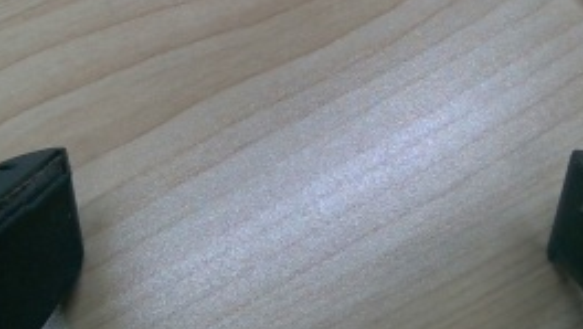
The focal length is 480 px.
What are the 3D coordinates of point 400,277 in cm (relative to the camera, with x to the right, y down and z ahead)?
(2.1, 2.2, 9.4)

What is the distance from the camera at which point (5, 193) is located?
67 millimetres

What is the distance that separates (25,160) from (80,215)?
22 millimetres

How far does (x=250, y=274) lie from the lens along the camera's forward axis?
9.3 cm

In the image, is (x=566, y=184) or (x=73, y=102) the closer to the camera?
(x=566, y=184)

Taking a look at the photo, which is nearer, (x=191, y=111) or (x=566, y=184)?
(x=566, y=184)

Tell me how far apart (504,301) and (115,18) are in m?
0.11

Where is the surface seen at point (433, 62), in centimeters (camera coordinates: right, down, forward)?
(3.4, -2.4, 11.5)

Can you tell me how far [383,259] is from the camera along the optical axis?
3.76 inches

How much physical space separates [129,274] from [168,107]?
0.04 meters

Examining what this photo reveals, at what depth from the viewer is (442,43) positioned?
0.12 m

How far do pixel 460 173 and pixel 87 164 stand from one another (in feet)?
0.26

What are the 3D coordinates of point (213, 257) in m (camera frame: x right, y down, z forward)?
(-0.016, 0.018, 0.094)

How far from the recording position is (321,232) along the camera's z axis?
9.7 cm

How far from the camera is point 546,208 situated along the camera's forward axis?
101mm

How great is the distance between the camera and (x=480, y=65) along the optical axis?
0.12 metres

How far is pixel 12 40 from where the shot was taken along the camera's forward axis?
0.11m

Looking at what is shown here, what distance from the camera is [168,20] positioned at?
4.58 inches

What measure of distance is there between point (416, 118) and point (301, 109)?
2.6 centimetres

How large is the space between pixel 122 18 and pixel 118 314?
70mm
